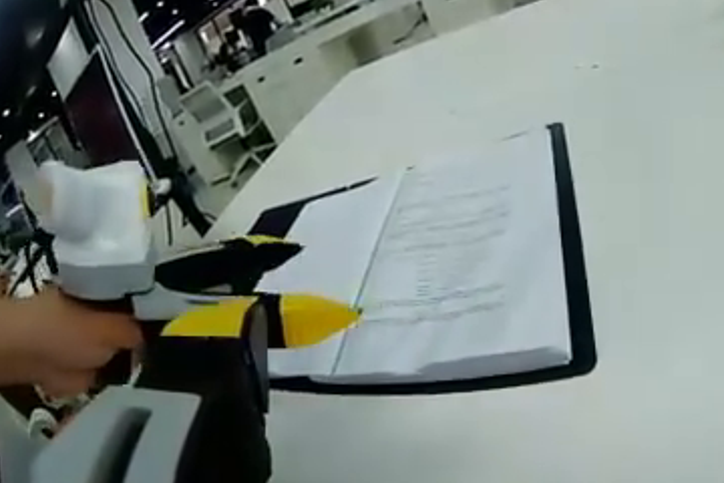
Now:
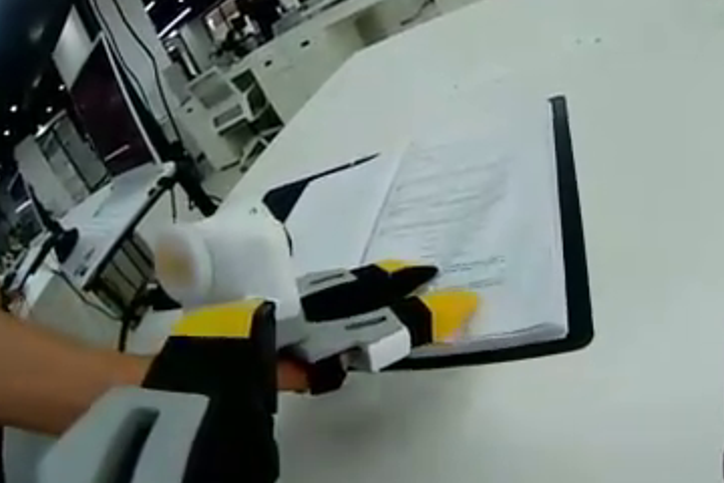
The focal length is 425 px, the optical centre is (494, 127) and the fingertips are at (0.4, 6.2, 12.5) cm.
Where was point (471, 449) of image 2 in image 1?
[476, 472]
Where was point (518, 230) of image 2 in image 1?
[519, 256]
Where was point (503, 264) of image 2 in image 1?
[504, 290]
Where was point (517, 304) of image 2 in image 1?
[519, 330]
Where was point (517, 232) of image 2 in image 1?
[518, 258]
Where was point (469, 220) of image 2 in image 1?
[469, 245]
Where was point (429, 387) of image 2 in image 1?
[434, 412]
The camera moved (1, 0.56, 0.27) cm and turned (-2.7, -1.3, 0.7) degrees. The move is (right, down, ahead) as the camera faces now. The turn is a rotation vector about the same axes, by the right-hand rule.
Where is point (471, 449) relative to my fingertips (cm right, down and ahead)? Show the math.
Match in image 1: (476, 472)
Lens distortion: too large to triangulate
Depth by eye ≈ 19.1 cm
Right of the camera ≈ -1.3 cm
Down from the camera ≈ 18.4 cm
Offset = (right, down, depth) - fingertips = (-1.3, 18.4, 19.1) - (0.4, 6.2, 12.5) = (-1.7, 12.2, 6.6) cm
Between the fingers? no
